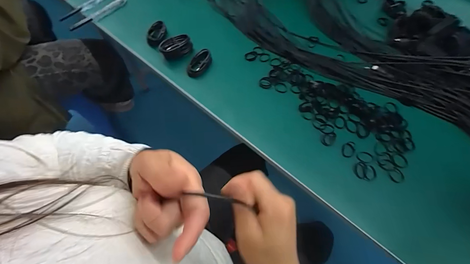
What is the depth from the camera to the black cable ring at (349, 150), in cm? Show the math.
Edge pixels: (348, 141), (348, 157)
Real span across the view: about 3.0 cm
Span in pixels = 157 - 141 = 16 px
Focal length: about 230 px
Depth = focal length * real span / span in pixels = 230 * 3.0 / 16 = 43.1 cm
